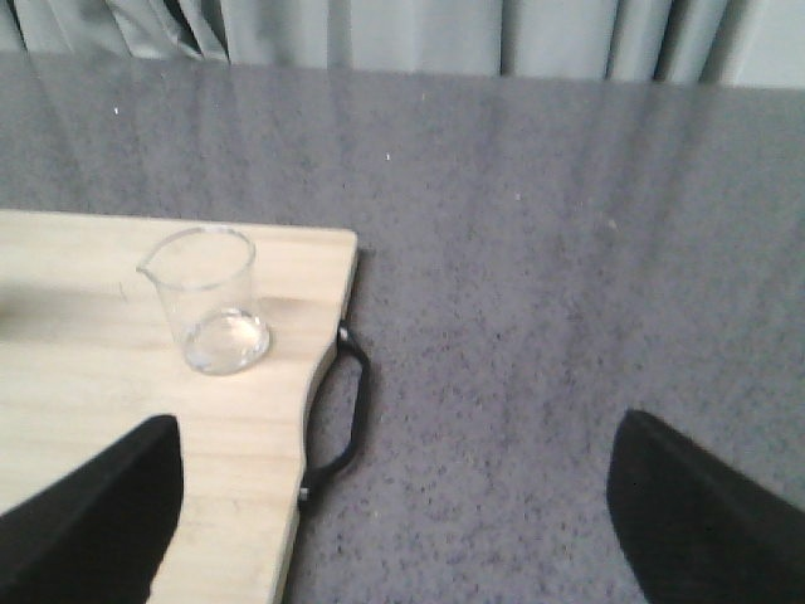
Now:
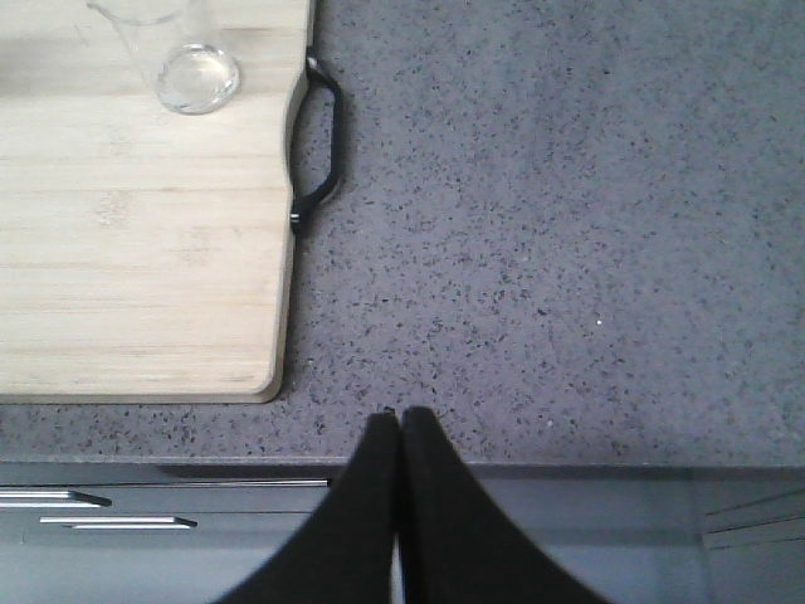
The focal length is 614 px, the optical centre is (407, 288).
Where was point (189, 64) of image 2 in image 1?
[222, 327]
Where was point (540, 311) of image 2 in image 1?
out of view
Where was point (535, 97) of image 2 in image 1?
[566, 384]
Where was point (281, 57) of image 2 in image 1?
[313, 326]
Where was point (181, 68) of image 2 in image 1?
[214, 330]
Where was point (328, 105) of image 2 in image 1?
[355, 374]
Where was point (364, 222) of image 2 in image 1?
[380, 502]
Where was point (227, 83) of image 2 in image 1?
[255, 347]
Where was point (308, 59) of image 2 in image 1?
[340, 330]
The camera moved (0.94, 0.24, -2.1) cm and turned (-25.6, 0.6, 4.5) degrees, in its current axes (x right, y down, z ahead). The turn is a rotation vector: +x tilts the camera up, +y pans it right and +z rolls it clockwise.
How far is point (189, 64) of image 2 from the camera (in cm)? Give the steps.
In image 1: (222, 327)
Lens distortion: small
Corrected for the turn = (222, 327) rotated by (25.6, -0.6, -4.5) degrees = (194, 57)
Shift in y = 57 − 64 = -7 px, too small to triangulate
Depth by eye ≈ 31.0 cm
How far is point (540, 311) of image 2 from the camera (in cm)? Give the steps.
In image 1: out of view, so can't triangulate
Depth by eye ≈ 28.3 cm
